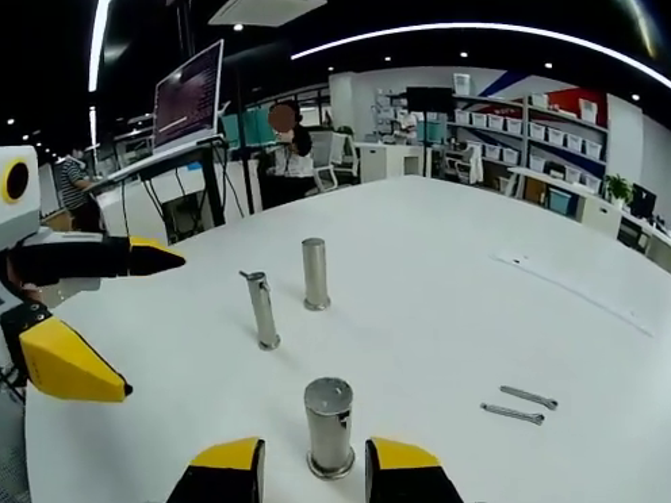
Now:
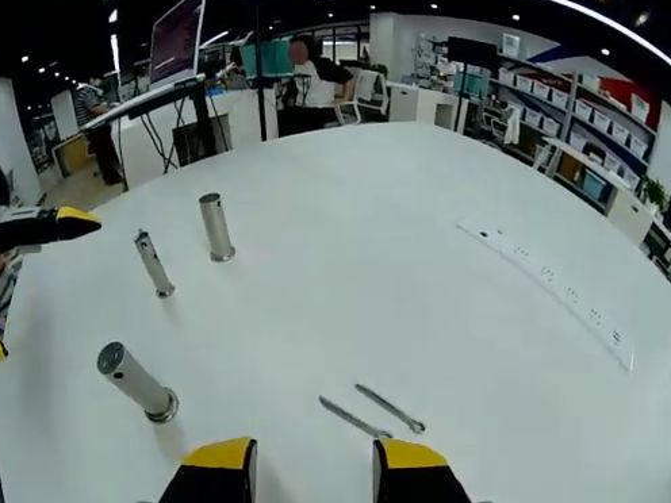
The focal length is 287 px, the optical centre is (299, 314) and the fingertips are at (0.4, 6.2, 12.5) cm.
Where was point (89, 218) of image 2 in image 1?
[172, 252]
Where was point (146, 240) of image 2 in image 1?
[263, 280]
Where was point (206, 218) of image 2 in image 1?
[307, 263]
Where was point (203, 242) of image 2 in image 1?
[295, 292]
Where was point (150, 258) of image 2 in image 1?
[263, 304]
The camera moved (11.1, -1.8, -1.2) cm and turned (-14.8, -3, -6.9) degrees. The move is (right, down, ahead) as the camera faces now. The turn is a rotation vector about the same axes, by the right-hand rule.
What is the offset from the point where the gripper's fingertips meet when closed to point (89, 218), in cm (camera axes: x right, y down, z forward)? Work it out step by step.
Match in image 1: (172, 252)
Lens distortion: too large to triangulate
Estimated depth ≈ 19.5 cm
Right of the camera ≈ -18.7 cm
Down from the camera ≈ -8.6 cm
Offset = (right, down, depth) - fingertips = (-18.7, -8.6, 19.5) - (0.4, 6.2, 12.5) = (-19.1, -14.8, 7.0) cm
Between the fingers? no
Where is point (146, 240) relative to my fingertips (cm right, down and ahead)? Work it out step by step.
Match in image 1: (263, 280)
Lens distortion: too large to triangulate
Estimated depth ≈ 19.5 cm
Right of the camera ≈ -11.9 cm
Down from the camera ≈ -5.8 cm
Offset = (right, down, depth) - fingertips = (-11.9, -5.8, 19.5) - (0.4, 6.2, 12.5) = (-12.3, -12.0, 7.0) cm
Between the fingers? no
